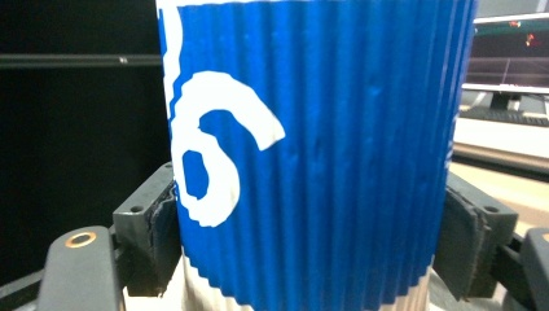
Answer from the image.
- the surface at x=48, y=122 depth from viewpoint (m): 1.004
- the surface at x=506, y=167 depth estimate (m): 0.915
- distance from the surface at x=36, y=242 to the surface at x=150, y=97 (m): 0.727
- dist the surface at x=105, y=215 to the surface at x=519, y=128 (m): 1.893
